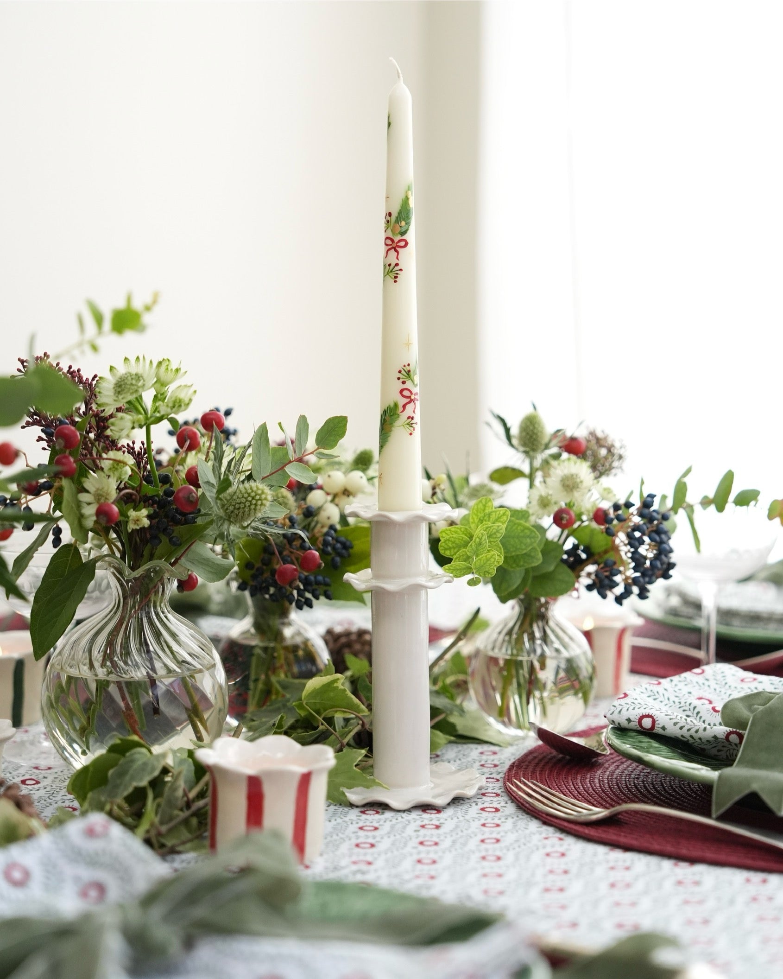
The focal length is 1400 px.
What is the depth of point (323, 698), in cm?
82.2
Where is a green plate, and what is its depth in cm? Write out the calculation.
Position in the image: (664, 755)
Edge pixels: (606, 734), (716, 773)
Size in the image = √((716 − 606)² + (773 − 734)²) = 117 px
Physical size ≈ 6.6 cm
Depth = focal length × physical size ÷ size in the image = 1400 × 6.6 ÷ 117 = 79.0 cm
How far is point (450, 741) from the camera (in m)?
0.91
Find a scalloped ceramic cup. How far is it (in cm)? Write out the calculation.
Position in the image: (267, 790)
Edge pixels: (196, 756), (325, 806)
Size in the image = √((325 − 196)² + (806 − 756)²) = 138 px
Physical size ≈ 6.7 cm
Depth = focal length × physical size ÷ size in the image = 1400 × 6.7 ÷ 138 = 68.0 cm
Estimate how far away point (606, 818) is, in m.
0.74
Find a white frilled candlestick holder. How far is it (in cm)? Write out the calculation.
Position in the image: (402, 662)
Edge pixels: (394, 512), (411, 806)
Size in the image = √((411 − 394)² + (806 − 512)²) = 294 px
Physical size ≈ 16.6 cm
Depth = focal length × physical size ÷ size in the image = 1400 × 16.6 ÷ 294 = 79.0 cm
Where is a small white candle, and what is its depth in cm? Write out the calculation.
Position in the image: (397, 323)
Edge pixels: (397, 68), (401, 507)
Size in the image = √((401 − 397)² + (507 − 68)²) = 439 px
Physical size ≈ 24.8 cm
Depth = focal length × physical size ÷ size in the image = 1400 × 24.8 ÷ 439 = 79.1 cm
